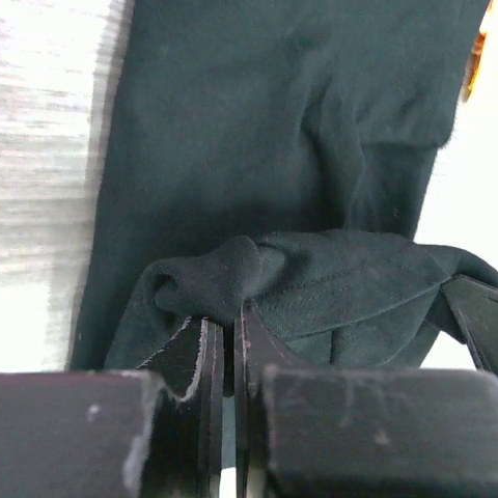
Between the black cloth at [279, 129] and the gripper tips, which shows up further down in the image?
In the image, the gripper tips appear further down.
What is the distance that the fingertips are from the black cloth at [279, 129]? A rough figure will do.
The Euclidean distance from the gripper fingertips to the black cloth at [279, 129] is 90 millimeters.
